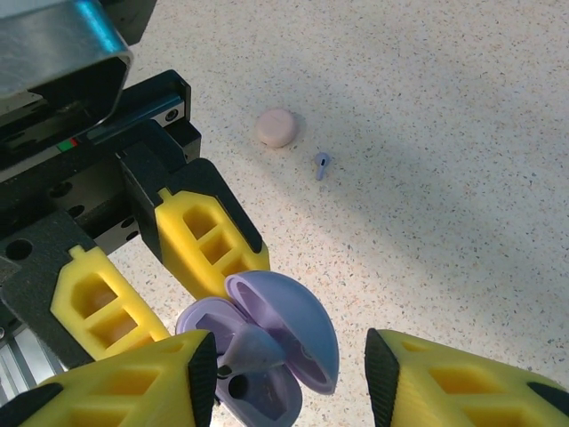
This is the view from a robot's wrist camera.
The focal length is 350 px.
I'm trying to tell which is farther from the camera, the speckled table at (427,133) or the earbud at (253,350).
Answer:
the speckled table
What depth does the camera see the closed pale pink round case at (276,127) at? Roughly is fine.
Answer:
approx. 41 cm
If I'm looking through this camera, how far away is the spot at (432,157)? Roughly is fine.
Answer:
approx. 38 cm
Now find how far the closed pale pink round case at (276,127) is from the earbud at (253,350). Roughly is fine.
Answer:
approx. 33 cm
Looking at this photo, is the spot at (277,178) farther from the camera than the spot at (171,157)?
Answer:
yes
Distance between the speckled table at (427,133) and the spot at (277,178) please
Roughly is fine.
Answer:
approx. 18 cm
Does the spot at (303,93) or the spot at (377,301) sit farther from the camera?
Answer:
the spot at (303,93)
